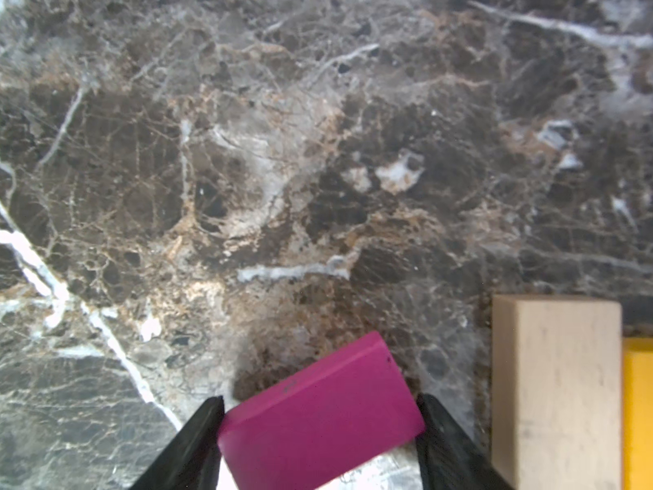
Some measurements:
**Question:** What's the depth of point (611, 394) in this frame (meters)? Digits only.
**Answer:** 0.085

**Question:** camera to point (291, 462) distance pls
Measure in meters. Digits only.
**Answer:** 0.081

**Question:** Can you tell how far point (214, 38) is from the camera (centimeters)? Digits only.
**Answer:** 10.8

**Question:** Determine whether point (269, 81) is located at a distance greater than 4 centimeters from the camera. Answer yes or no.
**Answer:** Yes

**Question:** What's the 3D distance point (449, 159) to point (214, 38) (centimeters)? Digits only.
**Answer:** 10.0

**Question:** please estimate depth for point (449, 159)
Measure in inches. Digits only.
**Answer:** 4.0

